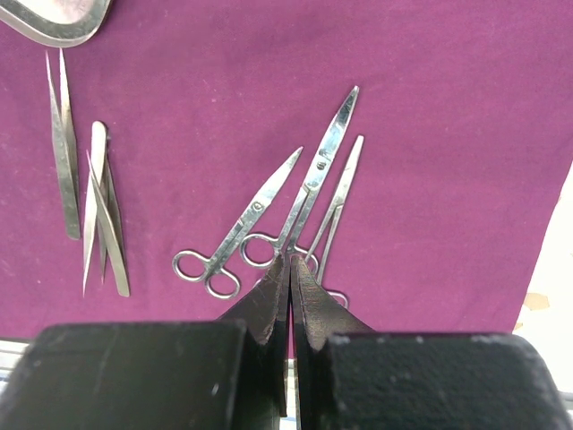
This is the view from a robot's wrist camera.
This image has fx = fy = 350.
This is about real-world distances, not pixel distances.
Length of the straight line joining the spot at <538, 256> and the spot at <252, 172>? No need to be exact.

185 mm

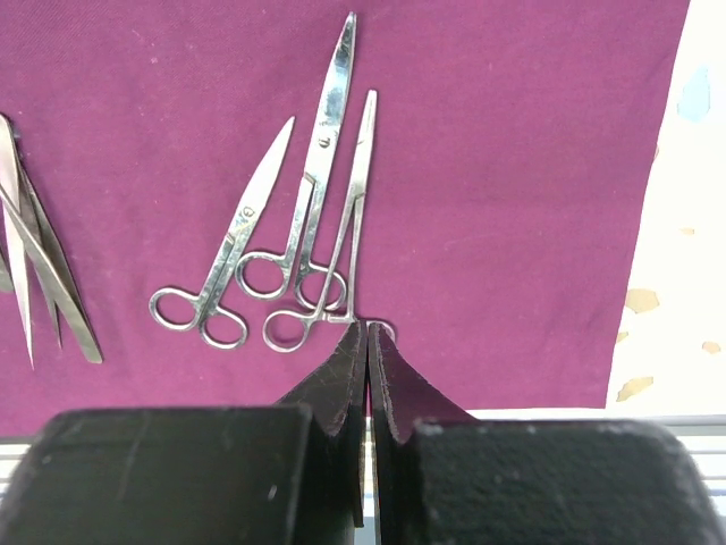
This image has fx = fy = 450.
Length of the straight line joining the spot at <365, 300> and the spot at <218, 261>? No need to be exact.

76 mm

